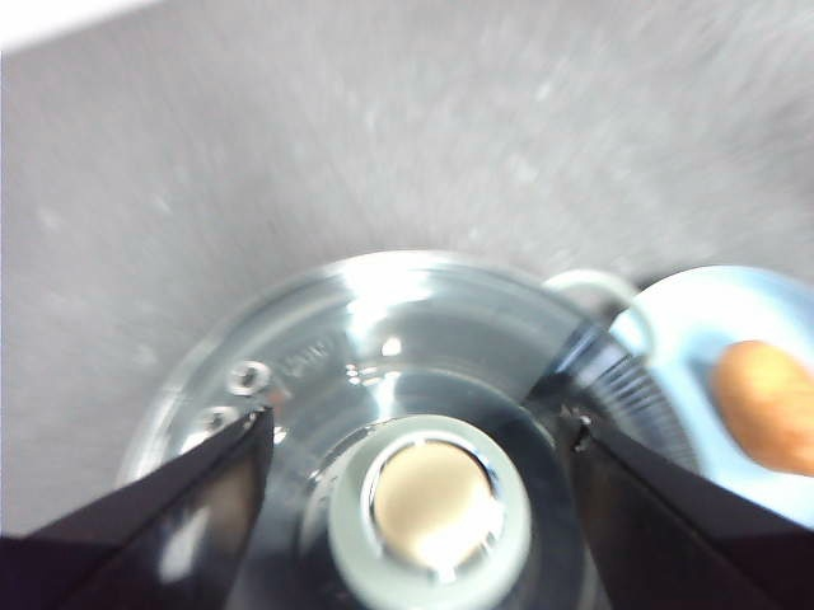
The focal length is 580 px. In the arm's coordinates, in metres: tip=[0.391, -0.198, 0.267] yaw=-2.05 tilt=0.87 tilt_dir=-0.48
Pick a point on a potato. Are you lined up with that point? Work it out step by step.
Potato: at (761, 386)
Spot straight below the gripper: (415, 485)
Offset right in the picture ≈ 0.208 m
Offset up in the picture ≈ 0.086 m
Picture right, in the arm's axes = (cos(yaw), sin(yaw)) = (cos(-2.05), sin(-2.05)) = (-0.461, -0.887)
Picture up, in the arm's axes = (-sin(yaw), cos(yaw)) = (0.887, -0.461)
Move = offset right · picture right + offset up · picture up = 0.208 · (-0.461, -0.887) + 0.086 · (0.887, -0.461) = (-0.020, -0.224) m
Goal = tip + move = (0.391, -0.198) + (-0.020, -0.224) = (0.371, -0.422) m
Length of the move = √((-0.020)² + (-0.224)²) = 0.225 m
Lined up (within 0.02 m)? 0.225 ≥ 0.02, so no
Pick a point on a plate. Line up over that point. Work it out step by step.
Plate: at (702, 310)
Spot straight below the gripper: (415, 485)
Offset right in the picture ≈ 0.211 m
Offset up in the picture ≈ 0.163 m
Picture right, in the arm's axes = (cos(yaw), sin(yaw)) = (cos(-2.05), sin(-2.05)) = (-0.461, -0.887)
Picture up, in the arm's axes = (-sin(yaw), cos(yaw)) = (0.887, -0.461)
Move = offset right · picture right + offset up · picture up = 0.211 · (-0.461, -0.887) + 0.163 · (0.887, -0.461) = (0.047, -0.262) m
Goal = tip + move = (0.391, -0.198) + (0.047, -0.262) = (0.438, -0.460) m
Length of the move = √(0.047² + (-0.262)²) = 0.266 m
Lined up to begin with (within 0.02 m)? 0.266 ≥ 0.02, so no
